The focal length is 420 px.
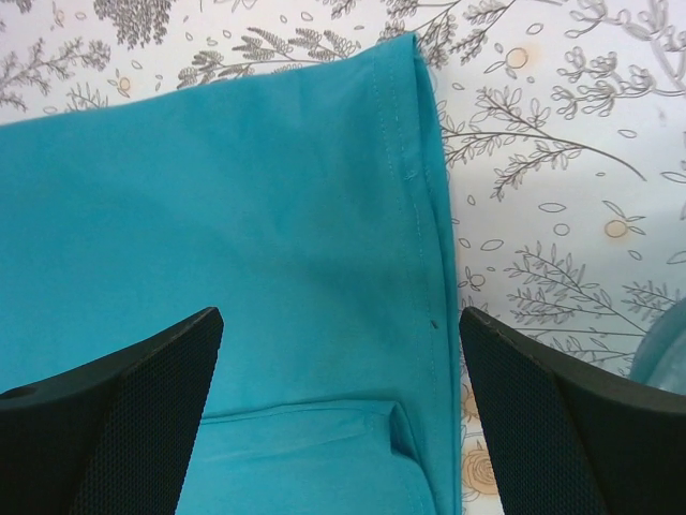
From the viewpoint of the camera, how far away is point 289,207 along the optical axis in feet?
0.76

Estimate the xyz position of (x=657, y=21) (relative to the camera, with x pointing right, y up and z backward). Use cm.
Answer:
(13.0, 10.0, -17.3)

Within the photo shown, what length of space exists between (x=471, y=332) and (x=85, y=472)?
0.11 m

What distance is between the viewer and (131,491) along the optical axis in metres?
0.09

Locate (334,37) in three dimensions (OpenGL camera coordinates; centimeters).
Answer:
(-0.4, 11.5, -21.3)

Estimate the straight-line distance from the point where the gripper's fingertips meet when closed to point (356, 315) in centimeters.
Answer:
8.2

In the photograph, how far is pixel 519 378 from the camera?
3.91 inches

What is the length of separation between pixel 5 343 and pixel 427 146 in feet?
1.11

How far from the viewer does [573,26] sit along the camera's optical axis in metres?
0.18

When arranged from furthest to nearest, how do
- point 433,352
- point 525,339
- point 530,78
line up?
1. point 433,352
2. point 530,78
3. point 525,339

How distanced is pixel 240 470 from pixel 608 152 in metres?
0.27

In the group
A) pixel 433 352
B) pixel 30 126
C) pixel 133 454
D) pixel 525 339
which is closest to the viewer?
pixel 133 454

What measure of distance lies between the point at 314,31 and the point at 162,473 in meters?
0.21

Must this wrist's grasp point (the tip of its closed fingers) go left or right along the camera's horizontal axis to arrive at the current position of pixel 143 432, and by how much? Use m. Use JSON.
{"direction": "left", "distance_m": 0.043}

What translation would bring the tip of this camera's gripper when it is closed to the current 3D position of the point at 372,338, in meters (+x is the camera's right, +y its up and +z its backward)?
(0.017, -0.022, -0.080)

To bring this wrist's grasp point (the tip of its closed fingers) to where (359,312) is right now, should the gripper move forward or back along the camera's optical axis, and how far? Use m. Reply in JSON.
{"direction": "forward", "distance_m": 0.080}

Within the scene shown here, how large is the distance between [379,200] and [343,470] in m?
0.16

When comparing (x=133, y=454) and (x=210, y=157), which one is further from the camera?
(x=210, y=157)

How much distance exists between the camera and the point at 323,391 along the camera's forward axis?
243mm

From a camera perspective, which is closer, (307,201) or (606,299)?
(606,299)

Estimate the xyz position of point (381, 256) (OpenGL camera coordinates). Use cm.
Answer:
(2.0, 0.3, -22.1)

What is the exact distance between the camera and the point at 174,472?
0.356 ft

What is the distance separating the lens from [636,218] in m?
0.19

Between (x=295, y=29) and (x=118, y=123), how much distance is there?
125mm

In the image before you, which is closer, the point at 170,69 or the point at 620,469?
the point at 620,469

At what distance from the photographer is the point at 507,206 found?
0.659 feet

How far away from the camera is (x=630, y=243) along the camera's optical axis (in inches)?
7.39
